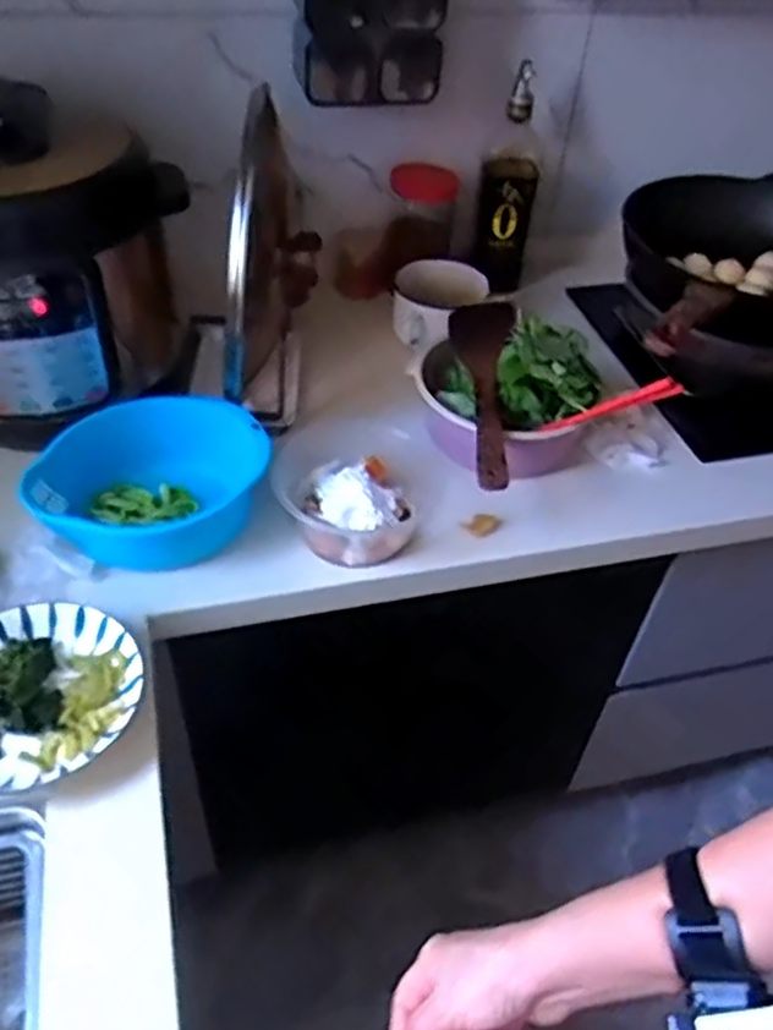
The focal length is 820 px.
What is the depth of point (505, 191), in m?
1.135
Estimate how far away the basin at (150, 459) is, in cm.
83.8
